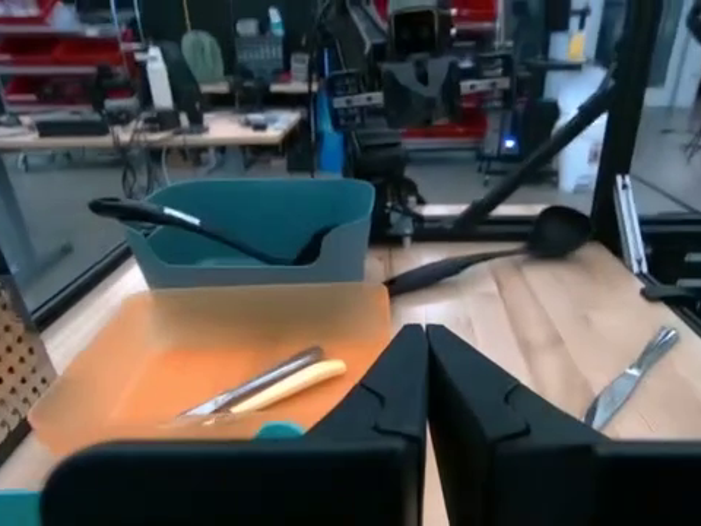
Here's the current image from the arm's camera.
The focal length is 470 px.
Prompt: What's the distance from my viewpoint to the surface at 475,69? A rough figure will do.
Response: 45 centimeters

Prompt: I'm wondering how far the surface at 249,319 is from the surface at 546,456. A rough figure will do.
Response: 48 centimeters

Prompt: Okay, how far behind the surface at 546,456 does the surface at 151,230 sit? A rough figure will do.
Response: 52 centimeters

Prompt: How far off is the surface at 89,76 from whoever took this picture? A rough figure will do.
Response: 291 centimeters

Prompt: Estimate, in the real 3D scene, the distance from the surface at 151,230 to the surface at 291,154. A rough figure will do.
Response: 178 centimeters

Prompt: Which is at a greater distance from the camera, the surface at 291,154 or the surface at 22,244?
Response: the surface at 22,244

